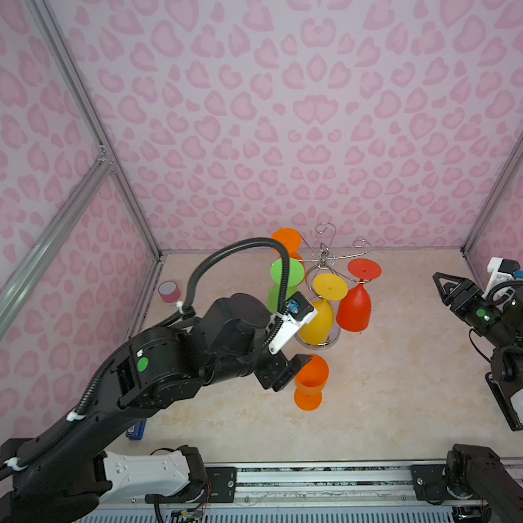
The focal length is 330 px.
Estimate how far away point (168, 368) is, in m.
0.36
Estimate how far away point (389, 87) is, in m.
0.85
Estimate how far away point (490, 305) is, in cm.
61.4
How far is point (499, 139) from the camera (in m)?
0.94
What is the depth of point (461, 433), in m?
0.82
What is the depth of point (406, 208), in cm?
113.1
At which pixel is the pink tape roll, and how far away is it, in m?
(169, 292), 1.043 m
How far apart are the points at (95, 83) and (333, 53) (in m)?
0.60
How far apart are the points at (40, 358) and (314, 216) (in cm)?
86.7
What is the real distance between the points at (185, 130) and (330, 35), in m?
0.45
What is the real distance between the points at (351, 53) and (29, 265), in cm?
86.4
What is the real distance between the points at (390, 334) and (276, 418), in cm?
42.4
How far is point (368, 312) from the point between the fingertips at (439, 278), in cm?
17.9
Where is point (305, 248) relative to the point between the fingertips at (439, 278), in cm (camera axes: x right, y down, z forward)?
-28.9, -7.4, 8.0
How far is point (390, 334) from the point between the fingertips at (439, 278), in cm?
34.1
